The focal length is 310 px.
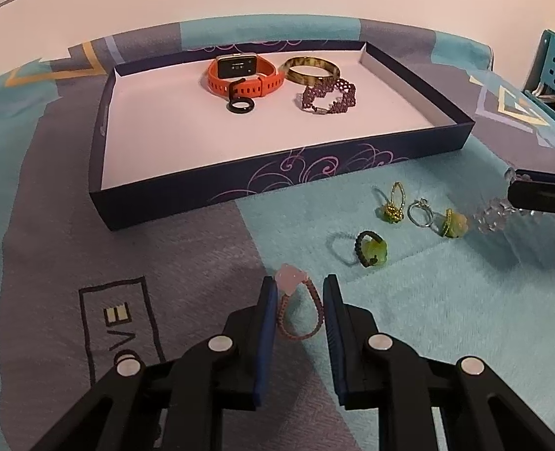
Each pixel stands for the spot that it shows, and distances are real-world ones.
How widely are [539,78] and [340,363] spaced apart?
101.4 centimetres

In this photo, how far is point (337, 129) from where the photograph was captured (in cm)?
23.4

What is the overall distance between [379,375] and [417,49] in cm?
52.4

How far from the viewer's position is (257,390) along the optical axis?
2.70 inches

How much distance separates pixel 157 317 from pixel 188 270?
0.03 m

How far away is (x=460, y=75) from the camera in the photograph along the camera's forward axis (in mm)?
365

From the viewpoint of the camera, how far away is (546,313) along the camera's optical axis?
5.39 inches

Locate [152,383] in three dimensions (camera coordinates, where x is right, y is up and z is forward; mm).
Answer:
(-34, -42, 68)

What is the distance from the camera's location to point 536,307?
0.14m

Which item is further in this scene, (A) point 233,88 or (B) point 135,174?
(A) point 233,88

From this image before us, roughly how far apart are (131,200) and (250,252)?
71 mm

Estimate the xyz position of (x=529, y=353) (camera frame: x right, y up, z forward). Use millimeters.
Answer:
(147, -80, 122)

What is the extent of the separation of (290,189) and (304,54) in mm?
204

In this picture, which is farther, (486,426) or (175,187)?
(175,187)

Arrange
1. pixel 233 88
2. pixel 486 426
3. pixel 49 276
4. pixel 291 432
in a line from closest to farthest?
pixel 486 426 → pixel 291 432 → pixel 49 276 → pixel 233 88

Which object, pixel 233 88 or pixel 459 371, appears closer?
pixel 459 371

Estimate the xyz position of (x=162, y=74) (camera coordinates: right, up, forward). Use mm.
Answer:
(-118, 148, 261)

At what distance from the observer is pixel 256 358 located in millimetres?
77

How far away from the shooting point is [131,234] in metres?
0.16

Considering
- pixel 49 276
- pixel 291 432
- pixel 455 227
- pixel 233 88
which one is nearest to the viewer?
pixel 291 432

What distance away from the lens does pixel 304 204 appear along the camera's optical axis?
184mm

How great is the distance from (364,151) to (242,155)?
0.271 feet

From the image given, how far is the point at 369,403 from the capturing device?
2.62 inches
